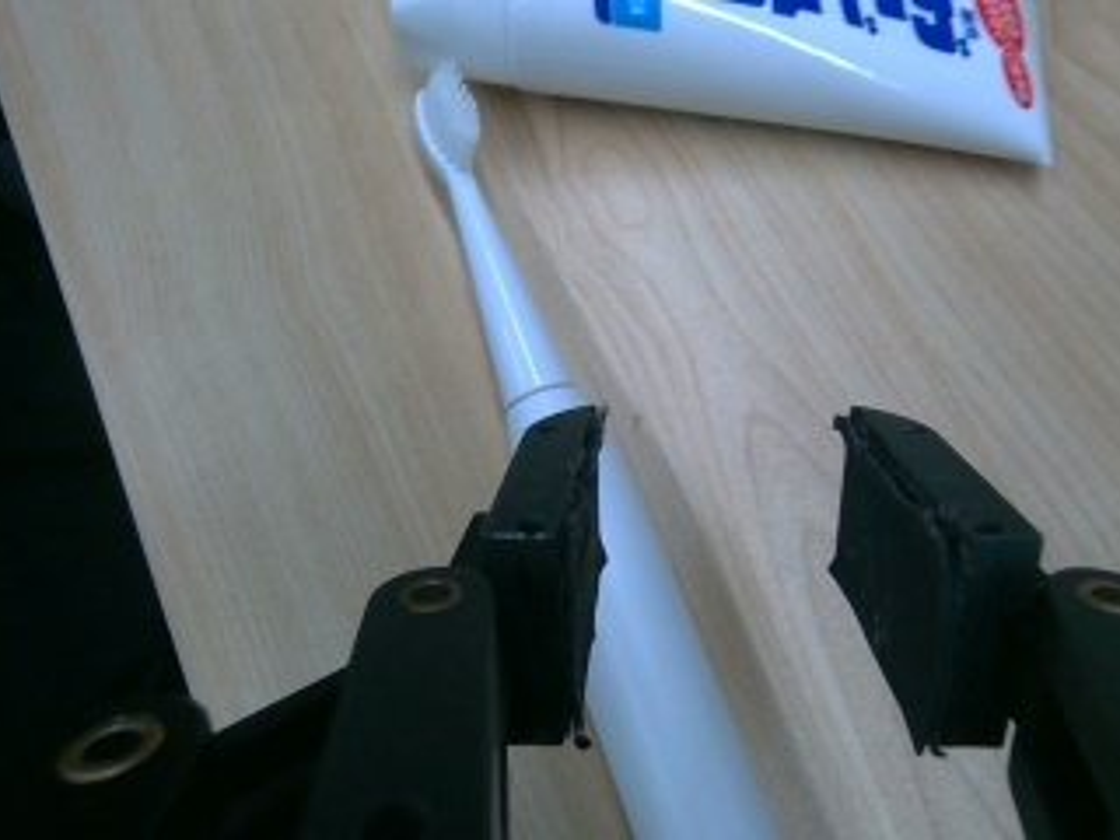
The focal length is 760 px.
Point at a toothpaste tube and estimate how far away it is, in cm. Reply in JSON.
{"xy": [918, 71], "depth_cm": 16.9}
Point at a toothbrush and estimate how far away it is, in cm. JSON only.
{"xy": [666, 726], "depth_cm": 14.4}
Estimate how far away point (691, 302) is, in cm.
17.8
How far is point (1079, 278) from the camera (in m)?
0.179
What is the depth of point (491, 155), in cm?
18.8
